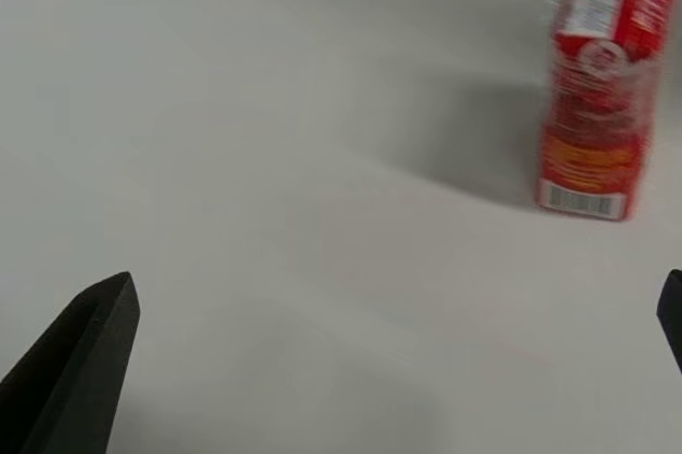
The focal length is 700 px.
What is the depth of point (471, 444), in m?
0.237
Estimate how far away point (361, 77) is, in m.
0.310
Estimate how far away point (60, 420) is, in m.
0.089
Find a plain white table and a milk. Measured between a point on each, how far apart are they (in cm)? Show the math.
Plain white table: pixel (302, 379), depth ≈ 26.0 cm
Milk: pixel (600, 81), depth ≈ 19.4 cm
Difference in the image plane ≈ 12.5 cm
Depth difference = 26.0 − 19.4 = 6.6 cm
Distance = √(difference in the image plane² + depth difference²) = √(12.5² + 6.6²) = 14.1 cm
